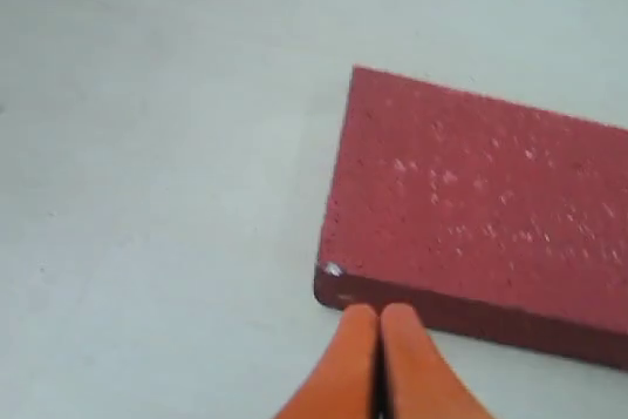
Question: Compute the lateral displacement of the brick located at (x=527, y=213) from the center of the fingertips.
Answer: Right by 7.5 centimetres.

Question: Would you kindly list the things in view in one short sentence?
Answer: A dark red rectangular block with pale specks lies on a pale surface, with orange gripper fingers at the bottom edge.

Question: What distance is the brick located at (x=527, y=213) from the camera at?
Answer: Approximately 28.9 centimetres.

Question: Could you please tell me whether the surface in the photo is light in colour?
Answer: Yes, it is.

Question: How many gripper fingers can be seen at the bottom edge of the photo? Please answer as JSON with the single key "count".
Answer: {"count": 2}

